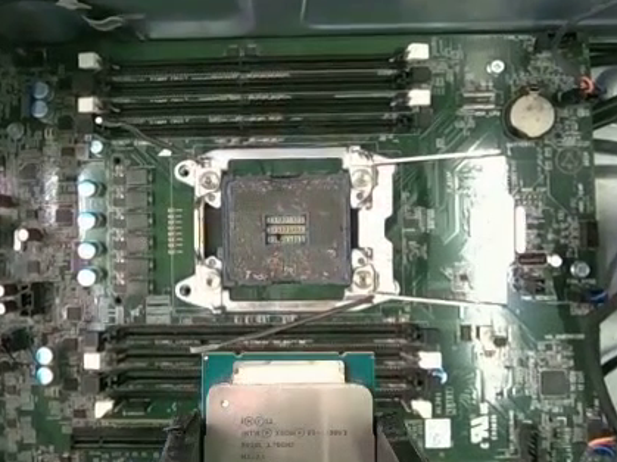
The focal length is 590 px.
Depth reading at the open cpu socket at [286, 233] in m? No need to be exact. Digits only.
0.27

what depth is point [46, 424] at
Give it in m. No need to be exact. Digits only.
0.27

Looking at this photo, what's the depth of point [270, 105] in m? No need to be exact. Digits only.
0.27

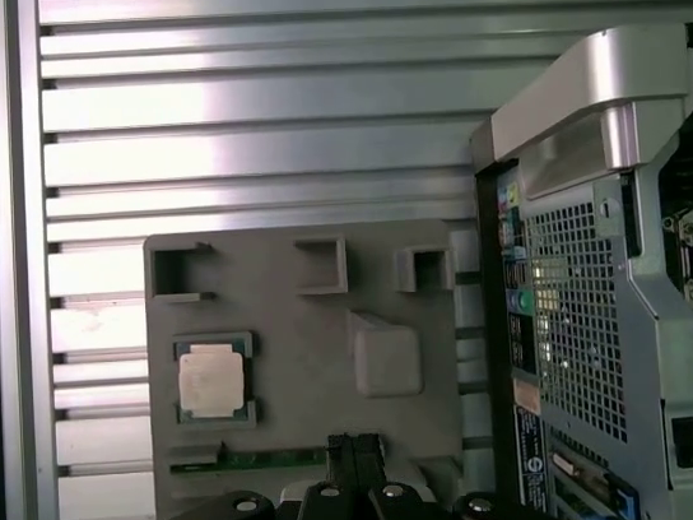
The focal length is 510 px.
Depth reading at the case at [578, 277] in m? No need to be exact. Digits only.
0.26

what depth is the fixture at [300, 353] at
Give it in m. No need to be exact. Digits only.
0.36

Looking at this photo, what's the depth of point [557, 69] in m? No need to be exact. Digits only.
0.24

